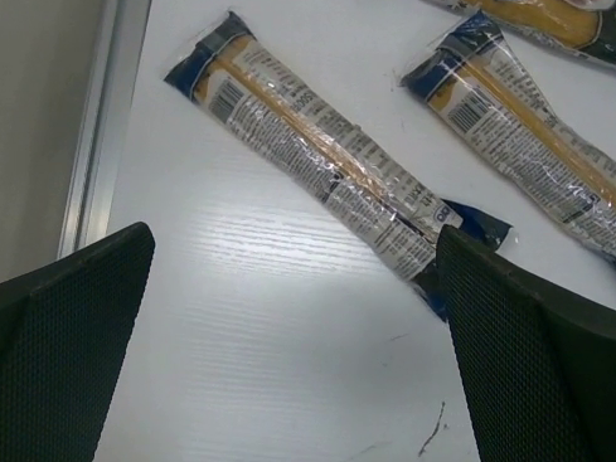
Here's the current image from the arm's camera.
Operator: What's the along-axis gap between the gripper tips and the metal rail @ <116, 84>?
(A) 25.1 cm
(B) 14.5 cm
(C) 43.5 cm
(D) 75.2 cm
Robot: (A)
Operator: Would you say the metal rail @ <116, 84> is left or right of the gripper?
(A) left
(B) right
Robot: (A)
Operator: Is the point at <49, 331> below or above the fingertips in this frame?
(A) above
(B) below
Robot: (B)
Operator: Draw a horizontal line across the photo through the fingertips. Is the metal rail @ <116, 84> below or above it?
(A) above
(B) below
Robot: (A)
